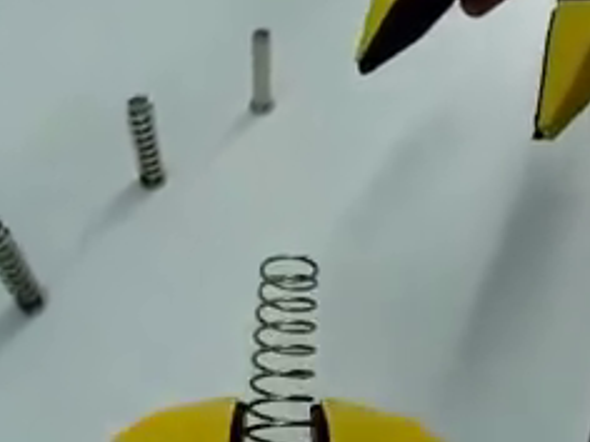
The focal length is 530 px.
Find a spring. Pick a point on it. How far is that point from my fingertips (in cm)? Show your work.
Where the fingertips would meet: pixel (301, 407), depth ≈ 11.6 cm
Spring: pixel (286, 313), depth ≈ 24.6 cm
Forward = object depth - fingertip depth = 24.6 - 11.6 = 13.0 cm
Right of the fingertips ≈ -0.4 cm
Down from the fingertips ≈ 1.5 cm
Total distance = √(forward² + right² + down²) = √(13.0² + (-0.4)² + 1.5²) = 13.1 cm
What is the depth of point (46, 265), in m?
0.261
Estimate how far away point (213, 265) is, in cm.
26.6
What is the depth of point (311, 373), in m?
0.221
